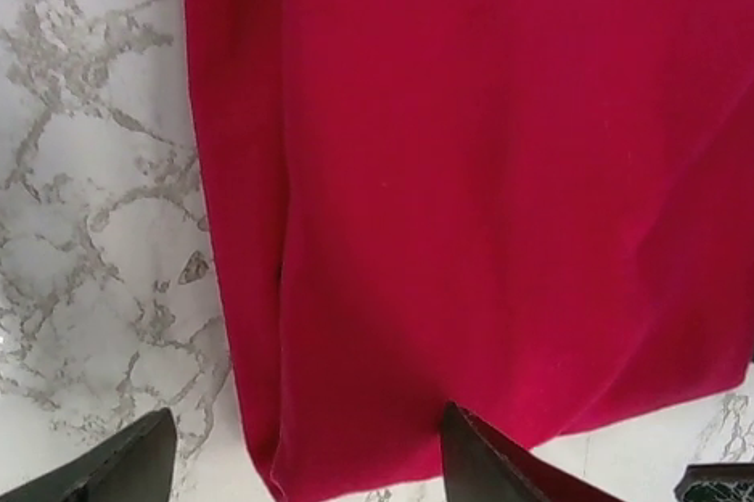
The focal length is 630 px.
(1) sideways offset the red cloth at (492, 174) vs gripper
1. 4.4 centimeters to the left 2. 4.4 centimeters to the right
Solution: 2
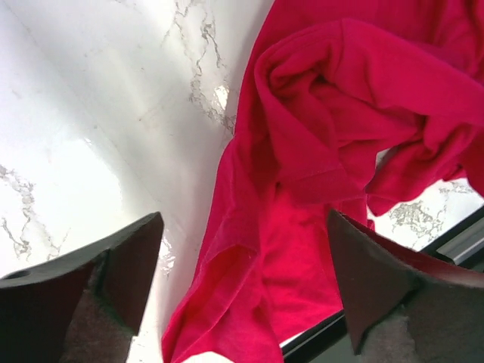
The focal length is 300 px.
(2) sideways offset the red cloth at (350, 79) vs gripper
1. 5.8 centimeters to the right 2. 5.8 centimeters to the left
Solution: 1
